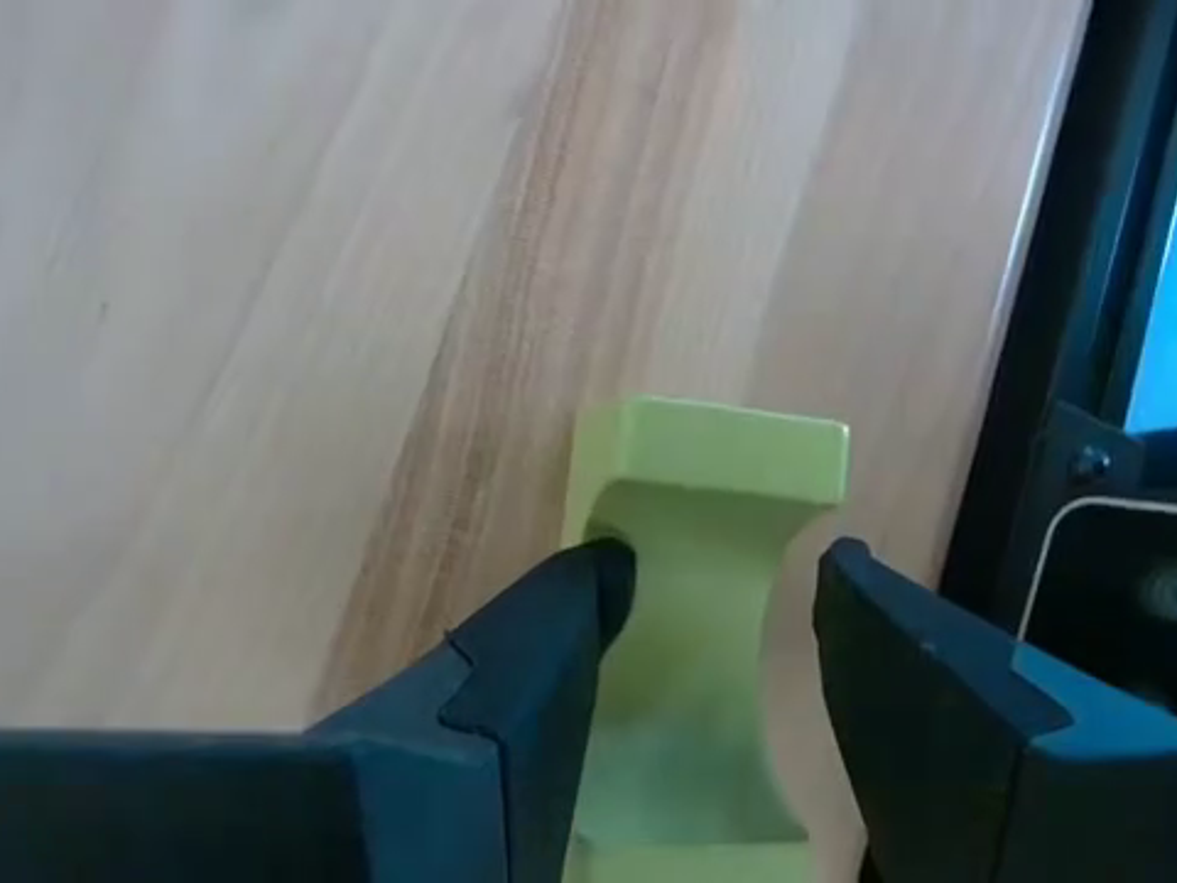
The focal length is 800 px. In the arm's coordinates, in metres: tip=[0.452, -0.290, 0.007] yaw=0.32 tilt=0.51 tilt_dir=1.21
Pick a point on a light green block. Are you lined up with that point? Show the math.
Light green block: pixel (702, 602)
Going straight down, the gripper lands at: (695, 589)
Error right in the picture ≈ -0.002 m
Error up in the picture ≈ 0.000 m
Picture right, in the arm's axes = (cos(yaw), sin(yaw)) = (cos(0.32), sin(0.32)) = (0.949, 0.315)
Picture up, in the arm's axes = (-sin(yaw), cos(yaw)) = (-0.315, 0.949)
Move = error right · picture right + error up · picture up = -0.002 · (0.949, 0.315) + 0.000 · (-0.315, 0.949) = (-0.002, -0.001) m
New position = tip + move = (0.452, -0.290) + (-0.002, -0.001) = (0.450, -0.291) m
Distance to move = √((-0.002)² + (-0.001)²) = 0.002 m
Lined up (within 0.02 m)? 0.002 < 0.02, so yes
